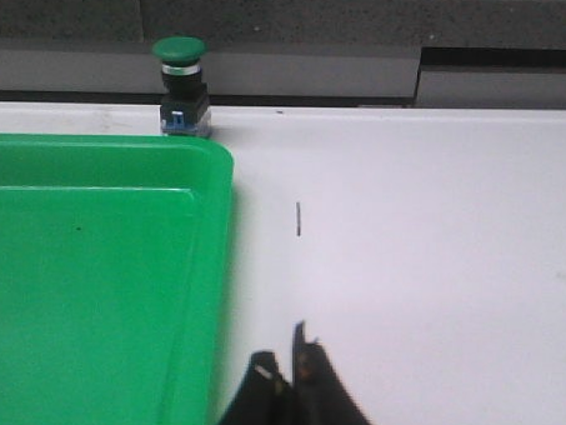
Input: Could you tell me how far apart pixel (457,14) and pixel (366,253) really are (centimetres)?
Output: About 22.7 cm
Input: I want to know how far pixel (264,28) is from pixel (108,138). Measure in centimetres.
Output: About 16.0 cm
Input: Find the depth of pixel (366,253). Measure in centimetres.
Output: About 36.8 cm
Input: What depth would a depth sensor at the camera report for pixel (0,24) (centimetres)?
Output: About 48.7 cm
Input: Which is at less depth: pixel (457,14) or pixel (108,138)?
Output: Pixel (108,138)
